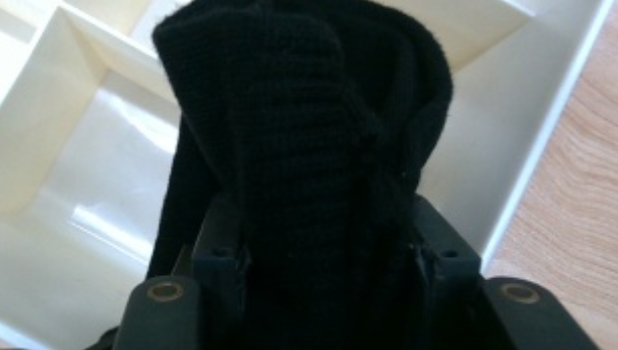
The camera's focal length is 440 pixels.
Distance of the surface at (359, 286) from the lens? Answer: 3.0 in
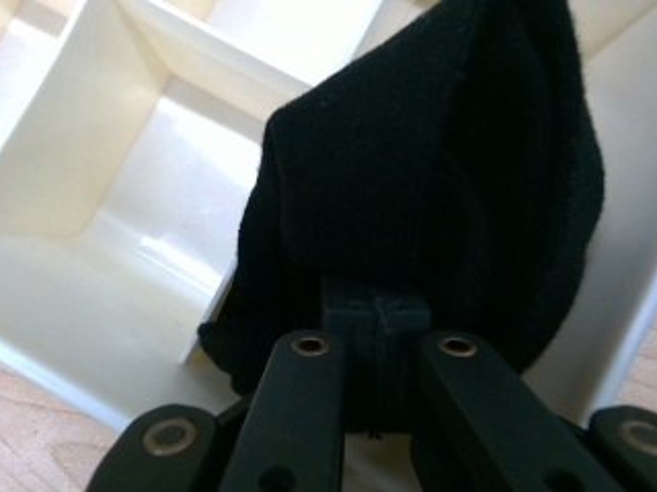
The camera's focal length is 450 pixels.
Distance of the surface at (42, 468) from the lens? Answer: 5.4 in
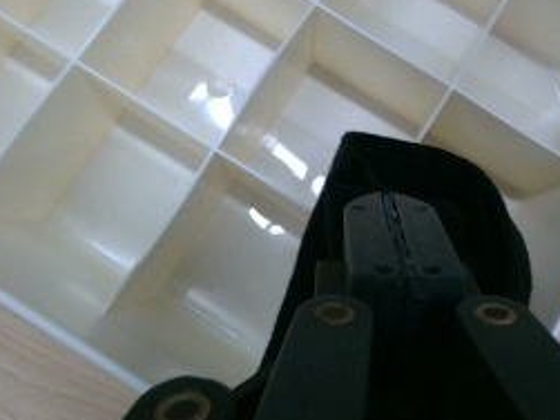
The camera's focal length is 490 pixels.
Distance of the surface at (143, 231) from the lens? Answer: 8.4 in
